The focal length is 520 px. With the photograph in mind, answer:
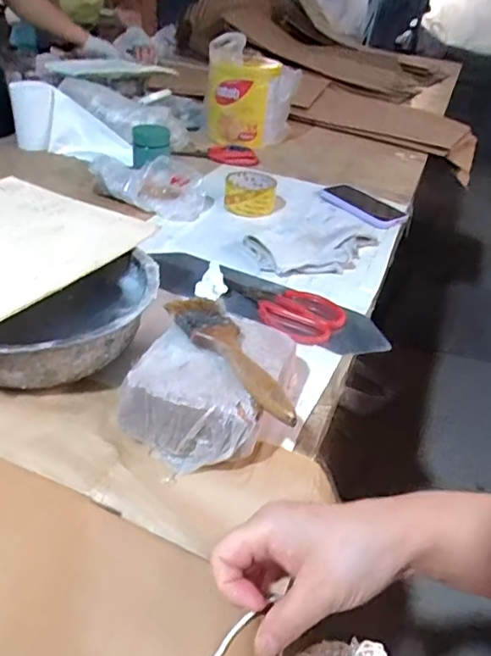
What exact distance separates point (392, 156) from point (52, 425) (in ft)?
3.671

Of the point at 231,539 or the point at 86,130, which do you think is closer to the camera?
the point at 231,539

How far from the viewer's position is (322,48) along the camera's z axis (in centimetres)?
250.5

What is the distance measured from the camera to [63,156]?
1.032m

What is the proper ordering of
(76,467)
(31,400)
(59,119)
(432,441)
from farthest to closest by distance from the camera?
1. (432,441)
2. (59,119)
3. (31,400)
4. (76,467)

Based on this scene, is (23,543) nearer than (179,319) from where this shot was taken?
Yes

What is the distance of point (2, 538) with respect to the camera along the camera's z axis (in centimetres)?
30.9

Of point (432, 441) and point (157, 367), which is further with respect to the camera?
point (432, 441)

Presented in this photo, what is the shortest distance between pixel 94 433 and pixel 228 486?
120 millimetres

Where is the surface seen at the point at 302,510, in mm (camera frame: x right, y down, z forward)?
(34, 107, 309)

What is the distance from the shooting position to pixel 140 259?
1.837 ft

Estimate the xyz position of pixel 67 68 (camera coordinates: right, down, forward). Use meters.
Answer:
(-0.451, -0.656, 1.327)

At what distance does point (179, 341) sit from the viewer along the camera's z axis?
46.4 cm

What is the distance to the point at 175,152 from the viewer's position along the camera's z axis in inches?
44.27

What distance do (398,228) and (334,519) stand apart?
0.686 meters

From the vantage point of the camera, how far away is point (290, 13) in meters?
2.555

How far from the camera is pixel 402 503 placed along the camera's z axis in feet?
1.033

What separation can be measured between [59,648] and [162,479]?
0.478ft

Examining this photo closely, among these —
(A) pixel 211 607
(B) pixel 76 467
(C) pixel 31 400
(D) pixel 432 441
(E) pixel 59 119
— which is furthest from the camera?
(D) pixel 432 441

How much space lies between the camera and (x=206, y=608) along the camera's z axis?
298 mm

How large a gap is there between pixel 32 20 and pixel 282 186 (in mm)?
1239

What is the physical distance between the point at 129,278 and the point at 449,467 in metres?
1.236

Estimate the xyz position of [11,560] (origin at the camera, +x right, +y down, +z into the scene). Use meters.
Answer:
(-0.135, 0.134, 0.302)
